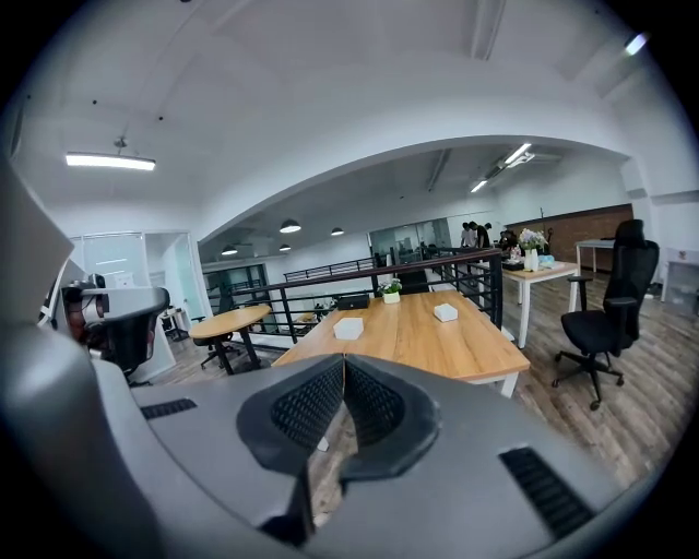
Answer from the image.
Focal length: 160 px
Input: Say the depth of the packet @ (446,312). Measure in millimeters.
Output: 795 mm.
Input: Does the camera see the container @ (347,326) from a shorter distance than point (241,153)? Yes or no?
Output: Yes.
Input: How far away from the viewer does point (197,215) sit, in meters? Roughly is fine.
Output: 2.74 m.
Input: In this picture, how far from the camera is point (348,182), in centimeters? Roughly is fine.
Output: 483 cm.
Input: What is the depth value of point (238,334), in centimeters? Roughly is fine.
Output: 292 cm.
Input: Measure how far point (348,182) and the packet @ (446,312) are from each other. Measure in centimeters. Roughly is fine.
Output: 512 cm.
